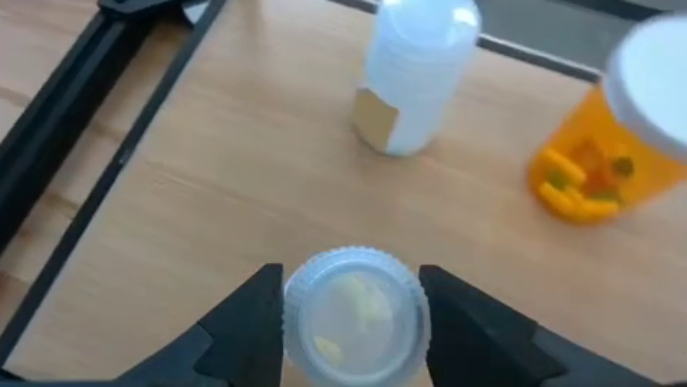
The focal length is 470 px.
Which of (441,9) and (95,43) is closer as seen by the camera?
(441,9)

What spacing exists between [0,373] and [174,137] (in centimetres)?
10.6

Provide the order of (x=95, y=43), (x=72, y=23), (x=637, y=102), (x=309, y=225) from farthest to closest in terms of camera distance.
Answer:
(x=72, y=23), (x=95, y=43), (x=309, y=225), (x=637, y=102)

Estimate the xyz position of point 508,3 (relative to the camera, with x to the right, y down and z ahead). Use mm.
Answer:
(482, -560, 1419)

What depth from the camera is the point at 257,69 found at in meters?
0.204

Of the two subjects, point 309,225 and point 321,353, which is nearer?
point 321,353

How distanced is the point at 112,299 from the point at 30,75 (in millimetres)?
166

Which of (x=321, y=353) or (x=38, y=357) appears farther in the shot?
(x=38, y=357)

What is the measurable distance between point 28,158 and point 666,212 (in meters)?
0.279

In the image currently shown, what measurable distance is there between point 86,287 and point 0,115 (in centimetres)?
14.2

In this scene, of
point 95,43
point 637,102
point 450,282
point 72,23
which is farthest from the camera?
point 72,23

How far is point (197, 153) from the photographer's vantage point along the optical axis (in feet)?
0.613

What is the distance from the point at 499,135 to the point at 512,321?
0.137m

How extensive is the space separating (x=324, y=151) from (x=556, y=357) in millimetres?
137

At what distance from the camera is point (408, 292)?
0.100 metres

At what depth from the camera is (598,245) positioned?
0.608 ft

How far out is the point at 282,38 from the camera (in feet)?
0.696

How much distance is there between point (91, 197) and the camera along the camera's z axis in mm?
180

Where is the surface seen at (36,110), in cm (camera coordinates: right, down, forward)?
(-14.9, -4.0, 21.5)

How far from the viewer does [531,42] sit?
1.365m

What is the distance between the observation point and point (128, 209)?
175 millimetres

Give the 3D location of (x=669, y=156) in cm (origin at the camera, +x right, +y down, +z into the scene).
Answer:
(8.7, -1.0, 13.1)

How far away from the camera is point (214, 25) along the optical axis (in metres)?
0.212
